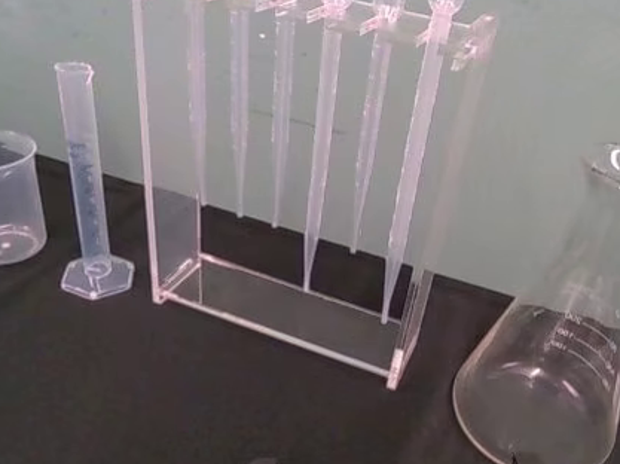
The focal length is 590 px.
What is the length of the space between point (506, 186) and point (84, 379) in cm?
46.8

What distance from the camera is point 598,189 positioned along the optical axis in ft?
0.720

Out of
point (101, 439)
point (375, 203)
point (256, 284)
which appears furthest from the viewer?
point (375, 203)

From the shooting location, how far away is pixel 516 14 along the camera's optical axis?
0.542 m

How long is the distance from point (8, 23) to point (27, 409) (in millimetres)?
679

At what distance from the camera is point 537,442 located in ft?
0.871

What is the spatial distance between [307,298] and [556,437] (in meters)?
0.165

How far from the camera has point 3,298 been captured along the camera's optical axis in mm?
353

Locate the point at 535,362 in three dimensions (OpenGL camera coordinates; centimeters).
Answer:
(10.7, -6.1, -26.5)

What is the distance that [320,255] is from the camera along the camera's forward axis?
0.413m

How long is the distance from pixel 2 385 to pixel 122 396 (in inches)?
2.31

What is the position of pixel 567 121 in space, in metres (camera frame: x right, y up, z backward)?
(0.251, 0.108, -0.558)

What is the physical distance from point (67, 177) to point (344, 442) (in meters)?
0.320

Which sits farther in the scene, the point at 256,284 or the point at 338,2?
the point at 256,284

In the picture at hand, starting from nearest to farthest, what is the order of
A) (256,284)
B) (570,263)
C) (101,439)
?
(570,263), (101,439), (256,284)

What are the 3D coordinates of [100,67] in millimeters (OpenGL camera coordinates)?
(-264, 207, -779)

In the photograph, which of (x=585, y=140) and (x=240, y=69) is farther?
(x=585, y=140)

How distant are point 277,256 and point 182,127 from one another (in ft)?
0.394

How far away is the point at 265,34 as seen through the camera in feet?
2.153

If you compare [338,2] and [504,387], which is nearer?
[338,2]

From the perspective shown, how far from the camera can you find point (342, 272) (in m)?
0.397

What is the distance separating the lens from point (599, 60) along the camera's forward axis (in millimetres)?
523

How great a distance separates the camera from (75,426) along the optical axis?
0.280m
